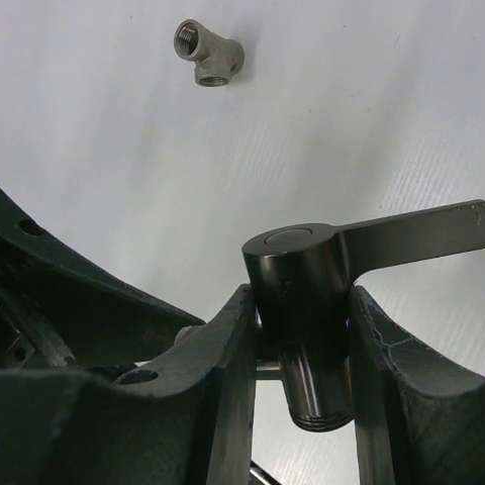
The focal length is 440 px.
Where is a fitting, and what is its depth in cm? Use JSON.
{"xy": [202, 47], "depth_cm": 28.8}
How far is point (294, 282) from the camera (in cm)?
12.4
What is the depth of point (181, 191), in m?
0.36
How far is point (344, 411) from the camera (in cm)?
13.6
